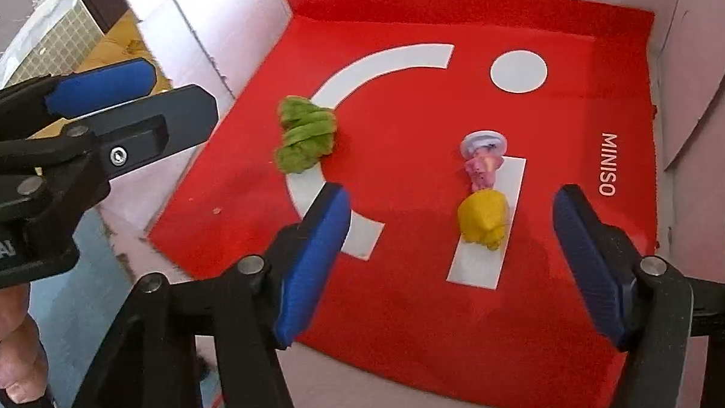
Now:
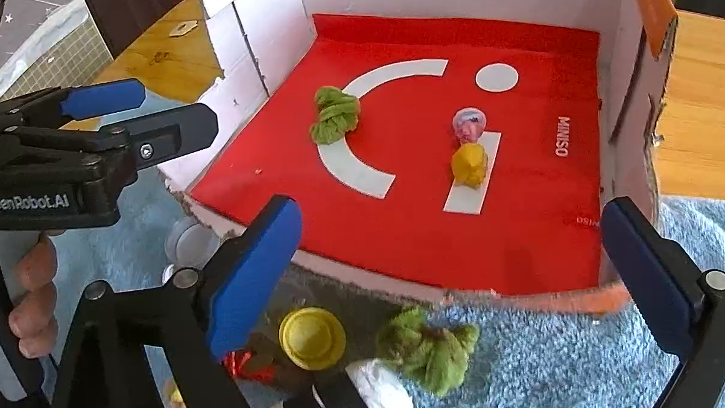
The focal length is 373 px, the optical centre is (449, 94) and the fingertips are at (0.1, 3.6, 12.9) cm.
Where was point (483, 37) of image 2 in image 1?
[500, 14]
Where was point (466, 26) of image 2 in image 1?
[478, 0]
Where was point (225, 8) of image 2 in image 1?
[162, 3]
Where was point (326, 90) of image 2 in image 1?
[290, 103]
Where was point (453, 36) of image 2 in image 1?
[460, 13]
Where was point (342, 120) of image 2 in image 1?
[313, 144]
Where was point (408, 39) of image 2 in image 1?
[402, 18]
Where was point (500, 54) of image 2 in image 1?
[523, 38]
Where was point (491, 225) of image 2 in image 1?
[511, 303]
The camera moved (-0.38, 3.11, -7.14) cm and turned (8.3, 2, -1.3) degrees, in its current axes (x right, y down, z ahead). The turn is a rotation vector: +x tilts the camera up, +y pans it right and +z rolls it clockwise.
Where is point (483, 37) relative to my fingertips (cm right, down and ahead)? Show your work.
Same point in image 1: (500, 14)
Lens distortion: small
With the camera's turn undone = (500, 14) rotated by (-8.3, -2, 1.3) degrees = (487, 70)
Shift in y = 70 - 37 = 33 px
Pixels from centre = 70 - 94 = -24 px
Depth = (focal length * move down - pixels from centre * move ahead) / shift = (373 * 3.11 - (-24) * (-7.14)) / 33 = (1160.03 - 171.36) / 33 = 988.67 / 33 = 30.0 cm
Right of the camera = (x - centre x) * depth / focal length = (483 - 449) * 30.0 / 373 = 2.7 cm
Down from the camera = (y - centre y) * depth / focal length = (37 - 94) * 30.0 / 373 = -4.6 cm
From the fingertips = (right, down, depth) - fingertips = (2.7, -4.6, 30.0) - (0.1, 3.6, 12.9) = (2.6, -8.2, 17.1) cm
If I closed now, would that point be between the fingertips? no
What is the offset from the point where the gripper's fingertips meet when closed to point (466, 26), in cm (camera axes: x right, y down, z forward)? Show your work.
Same point in image 1: (478, 0)
Lens distortion: small
With the camera's turn undone = (478, 0) rotated by (-8.3, -2, 1.3) degrees = (466, 56)
Shift in y = 56 - 26 = 30 px
Pixels from centre = 56 - 94 = -38 px
Depth = (focal length * move down - pixels from centre * move ahead) / shift = (373 * 3.11 - (-38) * (-7.14)) / 30 = (1160.03 - 271.32) / 30 = 888.71 / 30 = 29.6 cm
Right of the camera = (x - centre x) * depth / focal length = (466 - 449) * 29.6 / 373 = 1.3 cm
Down from the camera = (y - centre y) * depth / focal length = (26 - 94) * 29.6 / 373 = -5.4 cm
From the fingertips = (right, down, depth) - fingertips = (1.3, -5.4, 29.6) - (0.1, 3.6, 12.9) = (1.2, -9.0, 16.7) cm
If I closed now, would that point be between the fingertips? no
